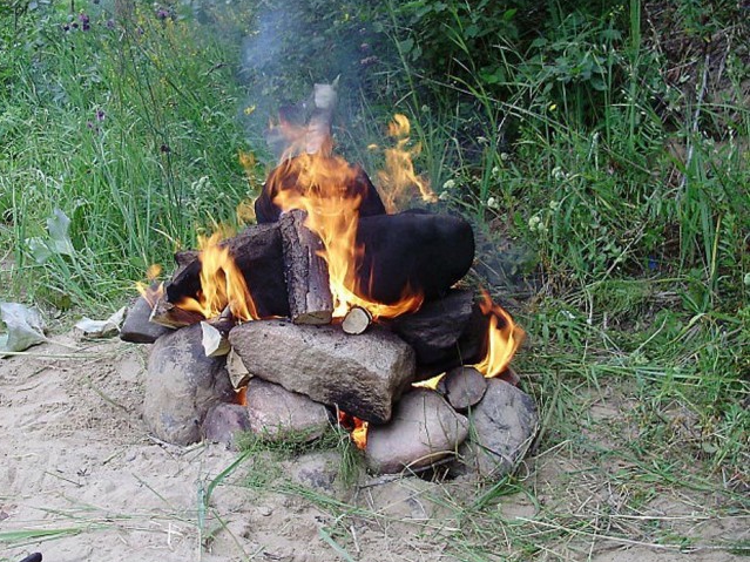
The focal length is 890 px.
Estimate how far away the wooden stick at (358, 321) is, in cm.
319.7
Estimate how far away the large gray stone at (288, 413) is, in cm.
324.2
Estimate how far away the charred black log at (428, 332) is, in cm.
326.4
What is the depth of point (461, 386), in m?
3.299
